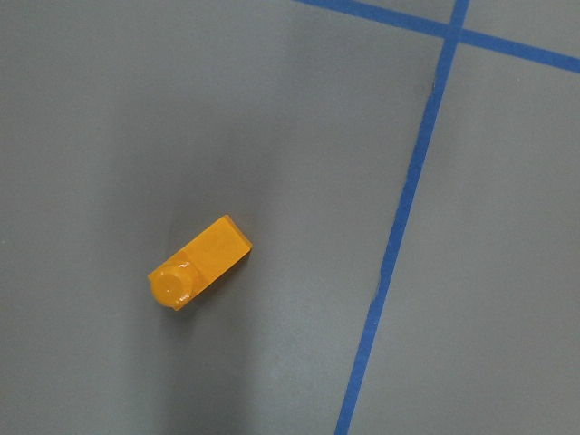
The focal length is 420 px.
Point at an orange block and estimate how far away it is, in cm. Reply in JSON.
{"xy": [198, 263], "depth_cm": 28.3}
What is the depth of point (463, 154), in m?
0.31
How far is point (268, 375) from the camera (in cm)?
32.2
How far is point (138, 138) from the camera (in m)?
0.31
